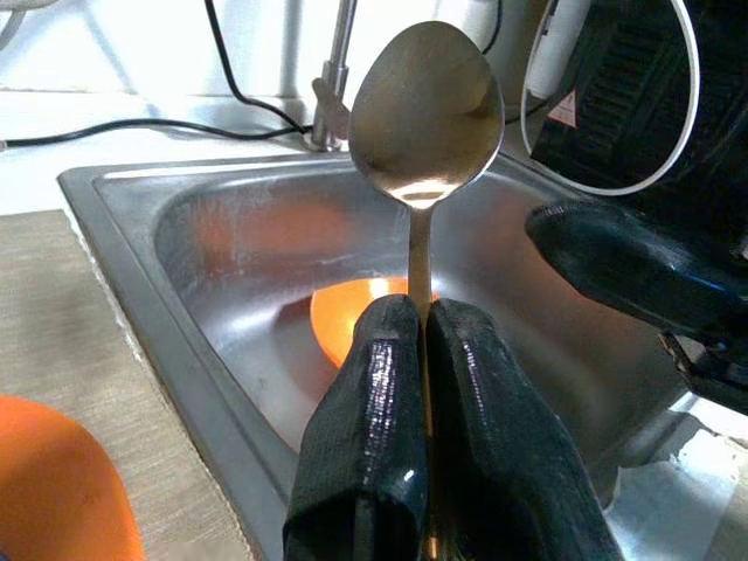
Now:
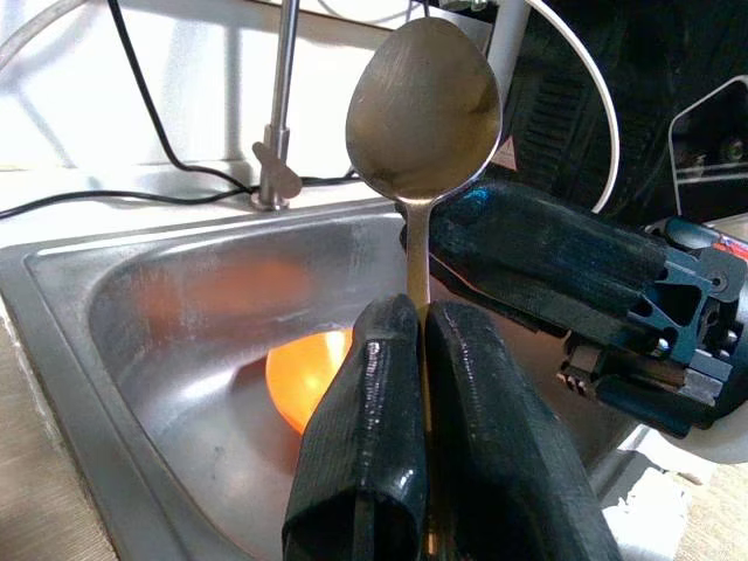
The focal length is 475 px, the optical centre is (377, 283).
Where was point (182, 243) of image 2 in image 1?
[238, 178]
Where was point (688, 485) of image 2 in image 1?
[740, 450]
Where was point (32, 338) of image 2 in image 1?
[106, 255]
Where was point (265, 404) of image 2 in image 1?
[309, 342]
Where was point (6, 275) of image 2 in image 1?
[76, 194]
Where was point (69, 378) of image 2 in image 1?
[142, 295]
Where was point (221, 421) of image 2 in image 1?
[265, 356]
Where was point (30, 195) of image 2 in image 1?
[94, 119]
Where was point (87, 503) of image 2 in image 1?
[169, 408]
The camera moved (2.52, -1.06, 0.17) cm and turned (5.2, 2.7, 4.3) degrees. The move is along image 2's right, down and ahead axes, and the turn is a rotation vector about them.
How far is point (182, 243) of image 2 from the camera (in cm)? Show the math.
Match in image 1: (238, 178)
Lens distortion: small
Without the rotation = (238, 178) rotated by (-5.2, -2.7, -4.3) degrees = (210, 233)
Disparity in x = 210 − 182 = 28 px
Pixels from centre = 210 − 377 = -167 px
Depth = (focal length × move right − pixels from centre × move ahead) ÷ disparity = (475 × 2.52 − (-167) × 0.17) ÷ 28 = (1197 − (-28.39)) ÷ 28 = 1225.39 ÷ 28 = 43.8 cm
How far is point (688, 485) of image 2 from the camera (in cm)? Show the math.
Match in image 1: (740, 450)
Lens distortion: small
Without the rotation = (740, 450) rotated by (-5.2, -2.7, -4.3) degrees = (730, 466)
Disparity in x = 730 − 688 = 42 px
Pixels from centre = 730 − 377 = 353 px
Depth = (focal length × move right − pixels from centre × move ahead) ÷ disparity = (475 × 2.52 − 353 × 0.17) ÷ 42 = (1197 − 60.01) ÷ 42 = 1136.99 ÷ 42 = 27.1 cm
